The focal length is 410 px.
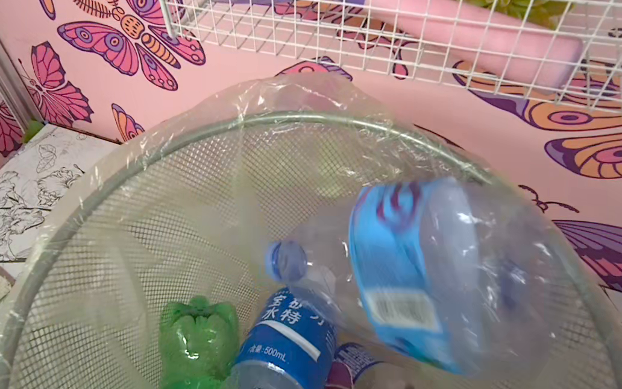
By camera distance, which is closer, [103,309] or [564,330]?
[564,330]

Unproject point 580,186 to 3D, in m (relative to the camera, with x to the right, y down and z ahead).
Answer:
(0.263, -0.007, 0.453)

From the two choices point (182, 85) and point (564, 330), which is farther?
point (182, 85)

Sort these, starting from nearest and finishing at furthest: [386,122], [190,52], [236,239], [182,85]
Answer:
[386,122]
[236,239]
[190,52]
[182,85]

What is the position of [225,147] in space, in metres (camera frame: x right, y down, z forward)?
(-0.057, -0.029, 0.259)

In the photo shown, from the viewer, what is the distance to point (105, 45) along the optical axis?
0.535 meters

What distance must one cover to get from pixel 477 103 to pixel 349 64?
13.0 cm

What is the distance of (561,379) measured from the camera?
0.638 ft

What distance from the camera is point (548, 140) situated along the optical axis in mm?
431

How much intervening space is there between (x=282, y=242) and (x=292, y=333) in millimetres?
67

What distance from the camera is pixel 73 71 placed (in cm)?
59.4

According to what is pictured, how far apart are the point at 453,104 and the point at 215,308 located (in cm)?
30.1

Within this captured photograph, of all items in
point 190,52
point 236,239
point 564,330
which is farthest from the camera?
point 190,52

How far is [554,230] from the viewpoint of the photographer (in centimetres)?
20.7

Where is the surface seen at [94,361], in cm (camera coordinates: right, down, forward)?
(-12.6, 9.0, 21.9)

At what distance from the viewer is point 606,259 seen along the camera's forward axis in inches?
19.78

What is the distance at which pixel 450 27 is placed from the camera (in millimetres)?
212

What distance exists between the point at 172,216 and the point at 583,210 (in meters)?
0.425

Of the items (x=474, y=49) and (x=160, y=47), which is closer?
(x=474, y=49)

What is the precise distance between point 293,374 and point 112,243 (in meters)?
0.137

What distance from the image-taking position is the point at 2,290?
472mm

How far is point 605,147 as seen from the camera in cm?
41.9

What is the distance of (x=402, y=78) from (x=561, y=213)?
221mm
